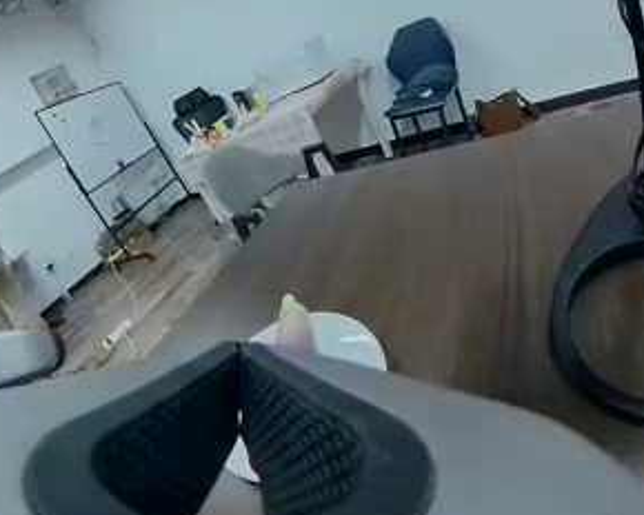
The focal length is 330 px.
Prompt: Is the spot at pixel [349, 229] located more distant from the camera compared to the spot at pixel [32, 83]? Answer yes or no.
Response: No

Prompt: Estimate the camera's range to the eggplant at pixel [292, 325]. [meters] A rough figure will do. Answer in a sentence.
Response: The depth of the eggplant at pixel [292, 325] is 0.3 m.

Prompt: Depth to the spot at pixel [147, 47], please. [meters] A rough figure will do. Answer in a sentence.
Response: The photo places the spot at pixel [147, 47] at a depth of 2.6 m.

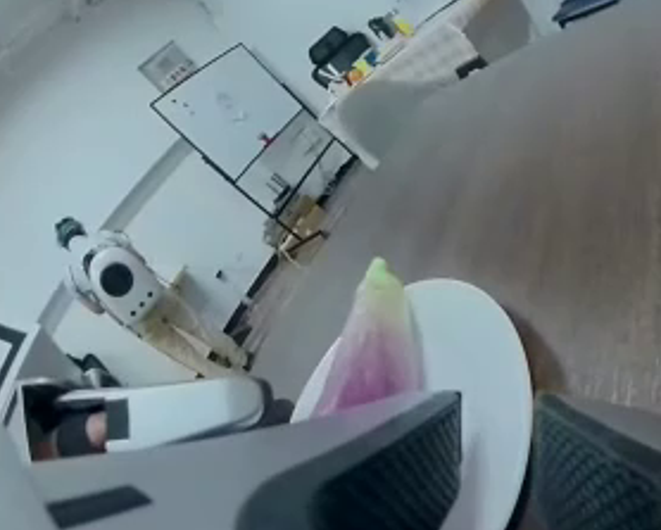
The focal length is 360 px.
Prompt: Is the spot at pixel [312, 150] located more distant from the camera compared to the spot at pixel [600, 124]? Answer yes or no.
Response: Yes

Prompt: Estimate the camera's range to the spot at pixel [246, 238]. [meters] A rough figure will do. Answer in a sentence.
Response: The depth of the spot at pixel [246, 238] is 3.8 m.

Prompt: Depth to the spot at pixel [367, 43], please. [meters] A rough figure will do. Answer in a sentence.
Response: The photo places the spot at pixel [367, 43] at a depth of 2.5 m.

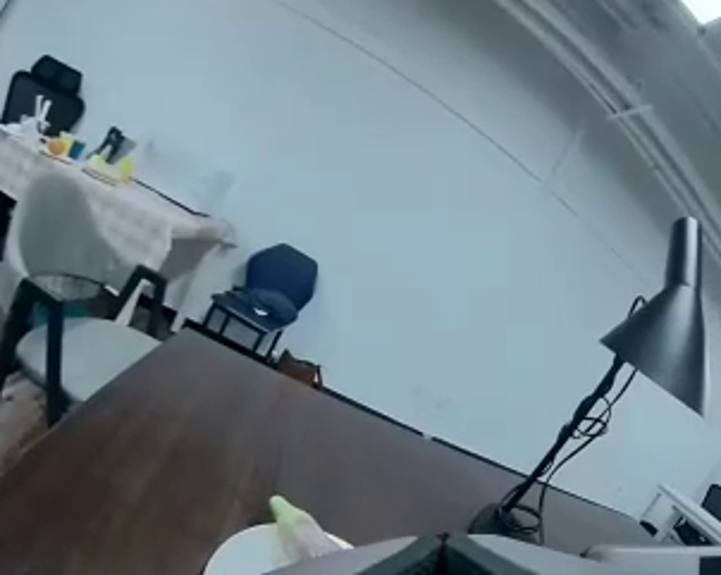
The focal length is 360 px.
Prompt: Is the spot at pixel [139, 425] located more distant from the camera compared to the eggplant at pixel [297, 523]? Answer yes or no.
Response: Yes

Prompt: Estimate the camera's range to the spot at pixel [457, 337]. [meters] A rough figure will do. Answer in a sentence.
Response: The depth of the spot at pixel [457, 337] is 2.5 m.

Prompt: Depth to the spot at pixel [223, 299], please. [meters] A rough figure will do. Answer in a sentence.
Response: The photo places the spot at pixel [223, 299] at a depth of 2.0 m.

